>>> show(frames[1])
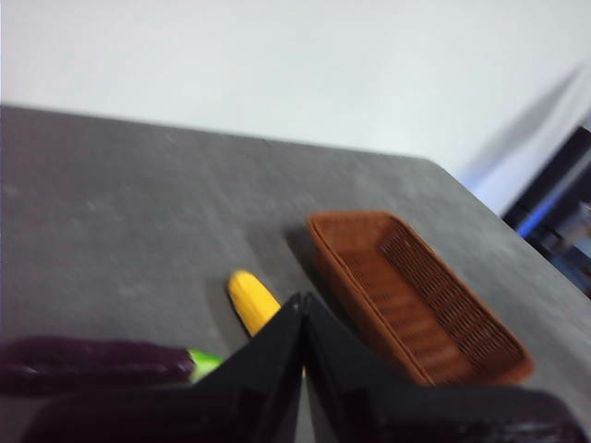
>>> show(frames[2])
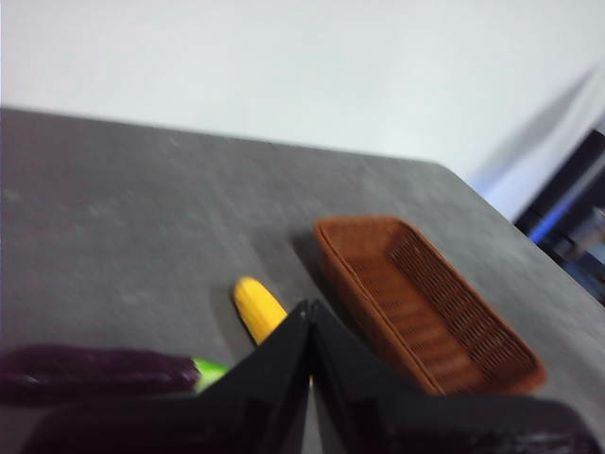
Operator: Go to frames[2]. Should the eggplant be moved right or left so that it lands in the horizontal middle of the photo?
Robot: right
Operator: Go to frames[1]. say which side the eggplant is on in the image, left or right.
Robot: left
